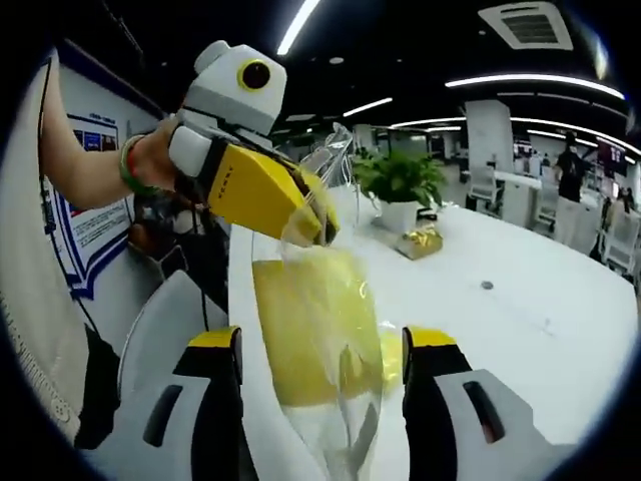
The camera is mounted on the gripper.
Operator: At which pixel can you see the white pot, and how far away, in m?
Robot: <399, 215>, 0.8 m
Operator: Can you tell how far pixel <452, 118> is from the camera? Roughly is fine.
Robot: ~3.9 m
Operator: From the camera, how far is pixel <412, 141>? Roughly is fine.
Robot: ~4.7 m
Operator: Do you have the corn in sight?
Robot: Nope
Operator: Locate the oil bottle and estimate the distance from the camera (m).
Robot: Can't see any oil bottle
